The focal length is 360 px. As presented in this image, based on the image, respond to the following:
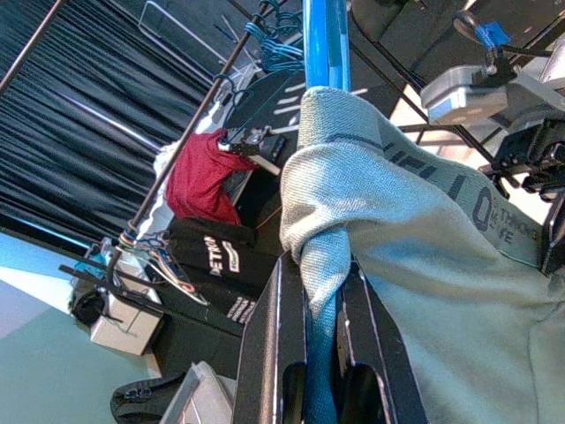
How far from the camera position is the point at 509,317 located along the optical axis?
152 millimetres

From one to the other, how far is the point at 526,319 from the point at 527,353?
1.6 centimetres

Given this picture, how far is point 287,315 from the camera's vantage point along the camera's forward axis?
0.241 ft

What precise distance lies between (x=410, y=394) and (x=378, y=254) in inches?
1.84

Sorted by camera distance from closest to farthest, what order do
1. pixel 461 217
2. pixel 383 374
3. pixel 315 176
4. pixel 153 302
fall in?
1. pixel 383 374
2. pixel 315 176
3. pixel 461 217
4. pixel 153 302

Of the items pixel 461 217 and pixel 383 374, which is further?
pixel 461 217

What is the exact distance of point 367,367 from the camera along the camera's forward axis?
6.6 cm

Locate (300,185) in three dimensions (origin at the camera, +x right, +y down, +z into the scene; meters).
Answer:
(0.003, -0.006, 0.089)

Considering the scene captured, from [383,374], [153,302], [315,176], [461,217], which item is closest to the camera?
[383,374]

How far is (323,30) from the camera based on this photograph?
11.5 centimetres

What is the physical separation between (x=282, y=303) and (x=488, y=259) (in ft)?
0.352

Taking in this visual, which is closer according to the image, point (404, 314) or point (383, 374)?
point (383, 374)

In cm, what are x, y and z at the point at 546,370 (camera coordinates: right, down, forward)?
(11.1, 6.9, 15.3)

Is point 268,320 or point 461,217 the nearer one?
point 268,320

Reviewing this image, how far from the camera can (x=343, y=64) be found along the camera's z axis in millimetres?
115

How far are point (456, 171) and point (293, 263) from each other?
0.097 meters

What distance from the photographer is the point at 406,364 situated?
2.67 inches

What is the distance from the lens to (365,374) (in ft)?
0.219

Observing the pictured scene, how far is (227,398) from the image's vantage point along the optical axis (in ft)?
3.613

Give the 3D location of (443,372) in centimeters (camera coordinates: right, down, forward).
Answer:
(5.0, 5.1, 11.3)

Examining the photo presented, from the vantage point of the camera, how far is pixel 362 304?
77 mm

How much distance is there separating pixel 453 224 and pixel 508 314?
2.50 inches
